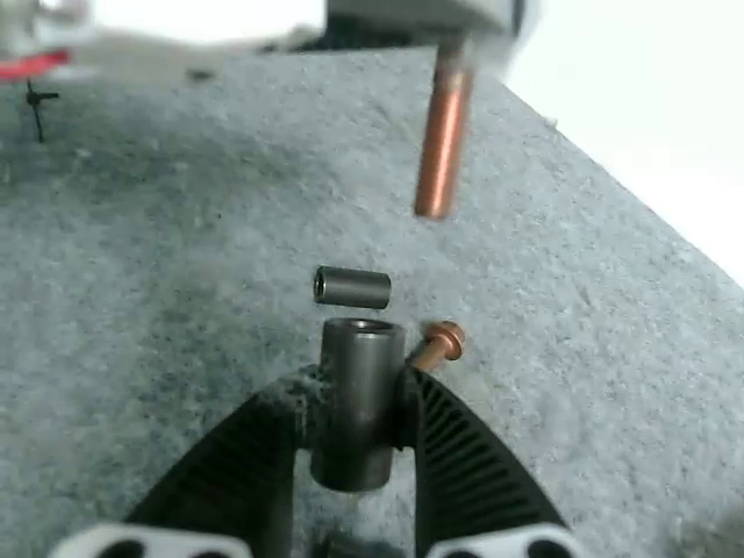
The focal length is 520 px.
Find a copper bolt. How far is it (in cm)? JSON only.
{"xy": [445, 336], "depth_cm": 23.8}
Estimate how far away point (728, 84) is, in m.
0.366
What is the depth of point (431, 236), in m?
0.297
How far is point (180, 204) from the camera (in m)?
0.242
